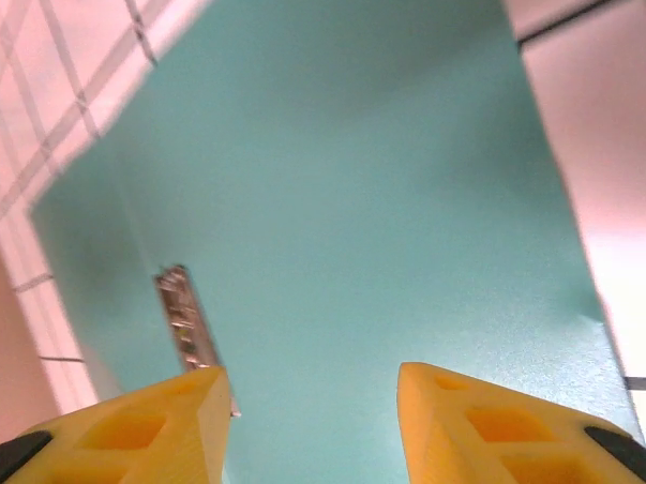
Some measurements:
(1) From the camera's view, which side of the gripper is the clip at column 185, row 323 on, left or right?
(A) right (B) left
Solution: (B)
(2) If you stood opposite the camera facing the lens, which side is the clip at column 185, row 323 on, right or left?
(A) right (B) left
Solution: (A)
